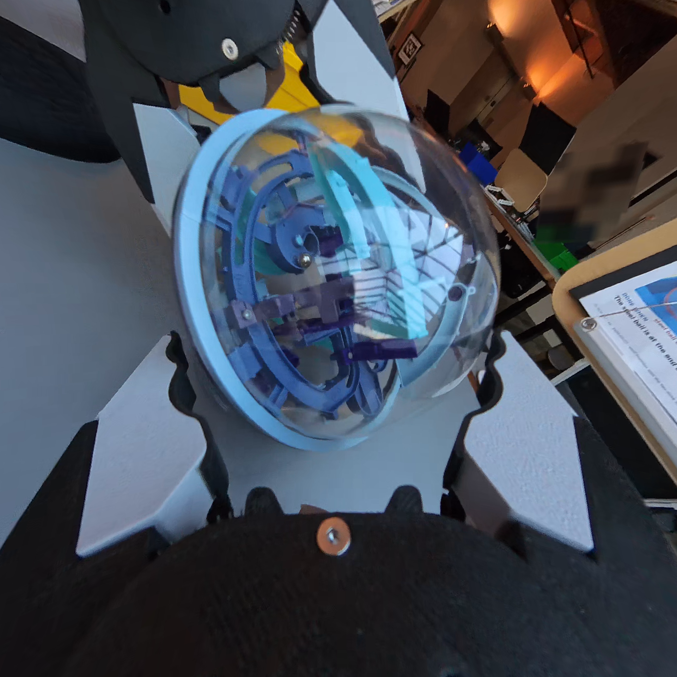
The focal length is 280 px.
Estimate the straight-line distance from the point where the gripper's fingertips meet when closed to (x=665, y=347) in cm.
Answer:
32.7

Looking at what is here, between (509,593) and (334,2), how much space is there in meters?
0.195

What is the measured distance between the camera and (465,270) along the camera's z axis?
107 millimetres

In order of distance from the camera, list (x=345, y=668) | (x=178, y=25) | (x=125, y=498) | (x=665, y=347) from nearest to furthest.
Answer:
1. (x=345, y=668)
2. (x=125, y=498)
3. (x=178, y=25)
4. (x=665, y=347)

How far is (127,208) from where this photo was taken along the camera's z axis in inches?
8.52

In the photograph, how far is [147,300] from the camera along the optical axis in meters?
0.188

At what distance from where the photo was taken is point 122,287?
0.183m

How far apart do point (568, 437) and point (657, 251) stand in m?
0.369

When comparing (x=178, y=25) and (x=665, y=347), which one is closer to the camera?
(x=178, y=25)

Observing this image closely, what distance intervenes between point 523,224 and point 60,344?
7.927ft

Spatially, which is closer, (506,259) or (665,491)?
(665,491)

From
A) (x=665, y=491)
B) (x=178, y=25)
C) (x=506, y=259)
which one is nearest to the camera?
(x=178, y=25)

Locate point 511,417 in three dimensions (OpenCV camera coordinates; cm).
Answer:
(4.7, 2.2, 7.8)

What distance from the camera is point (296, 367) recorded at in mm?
108

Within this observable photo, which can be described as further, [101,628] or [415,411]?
[415,411]

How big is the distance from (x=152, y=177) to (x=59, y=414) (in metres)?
0.121

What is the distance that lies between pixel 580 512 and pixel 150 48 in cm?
19.8

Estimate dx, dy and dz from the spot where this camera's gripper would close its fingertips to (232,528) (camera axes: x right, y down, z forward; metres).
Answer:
(-0.017, 0.047, -0.102)

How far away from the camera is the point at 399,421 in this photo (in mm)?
265

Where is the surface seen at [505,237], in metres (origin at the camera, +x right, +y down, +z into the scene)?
(1.027, -0.623, 1.744)

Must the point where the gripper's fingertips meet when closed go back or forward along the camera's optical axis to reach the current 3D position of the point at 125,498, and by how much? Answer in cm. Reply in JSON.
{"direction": "back", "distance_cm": 9.4}

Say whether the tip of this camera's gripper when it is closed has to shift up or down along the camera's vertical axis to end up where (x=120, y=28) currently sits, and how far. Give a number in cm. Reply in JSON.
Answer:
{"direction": "up", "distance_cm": 10.2}

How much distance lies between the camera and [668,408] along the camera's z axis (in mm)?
250

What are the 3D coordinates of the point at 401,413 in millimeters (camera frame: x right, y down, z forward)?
(34, 41, 154)

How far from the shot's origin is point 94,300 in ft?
0.555

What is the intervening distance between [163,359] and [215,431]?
0.085 m

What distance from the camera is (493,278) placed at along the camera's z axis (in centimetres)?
11.3
